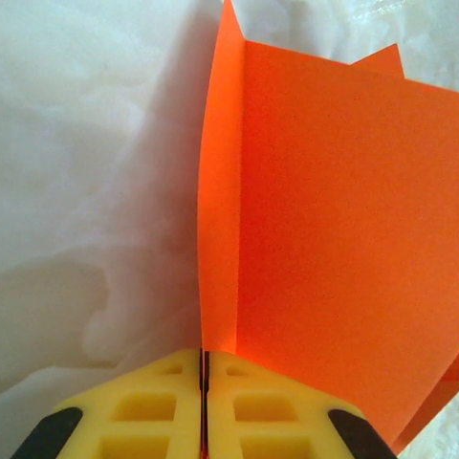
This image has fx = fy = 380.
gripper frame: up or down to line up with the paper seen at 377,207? Up.
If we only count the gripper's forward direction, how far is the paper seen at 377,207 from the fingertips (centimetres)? 1.6 cm.
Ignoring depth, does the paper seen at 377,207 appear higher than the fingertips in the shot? Yes.
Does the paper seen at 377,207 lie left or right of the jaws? Right.
